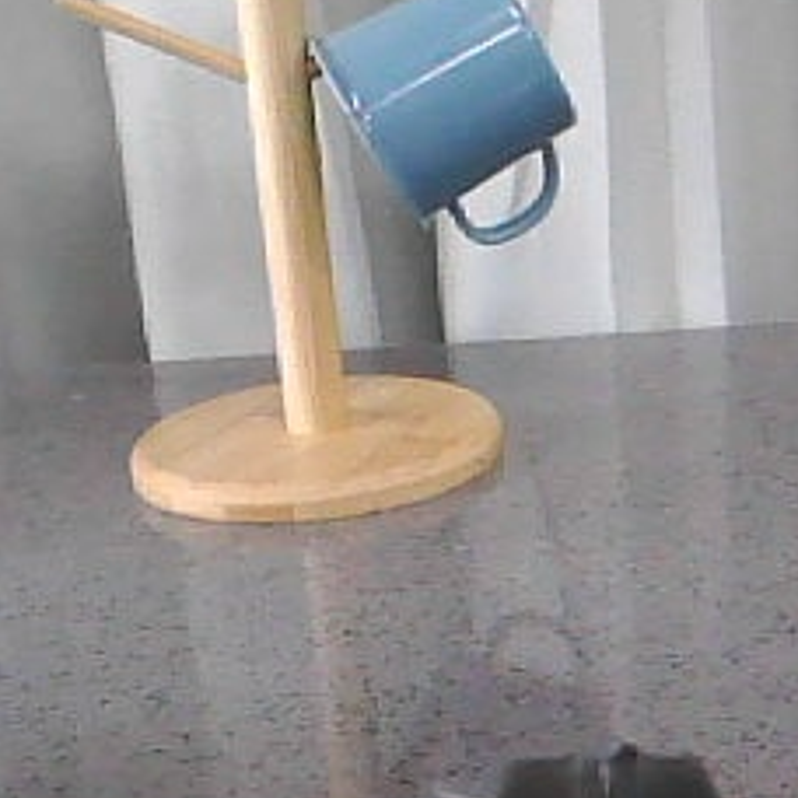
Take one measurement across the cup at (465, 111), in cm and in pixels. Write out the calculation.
True size: about 6.6 cm
Edge pixels: (375, 159), (552, 66)
Apparent size = sqrt((552 - 375)^2 + (159 - 66)^2) = 200 px
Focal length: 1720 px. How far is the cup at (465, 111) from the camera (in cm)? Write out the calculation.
Depth = focal length * true size / apparent size = 1720 * 6.6 / 200 = 56.8 cm
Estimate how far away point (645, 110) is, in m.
0.73
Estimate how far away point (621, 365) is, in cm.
70.7
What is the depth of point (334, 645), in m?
0.47
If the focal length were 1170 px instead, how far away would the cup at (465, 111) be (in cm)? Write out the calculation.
Depth = focal length * true size / apparent size = 1170 * 6.6 / 200 = 38.6 cm
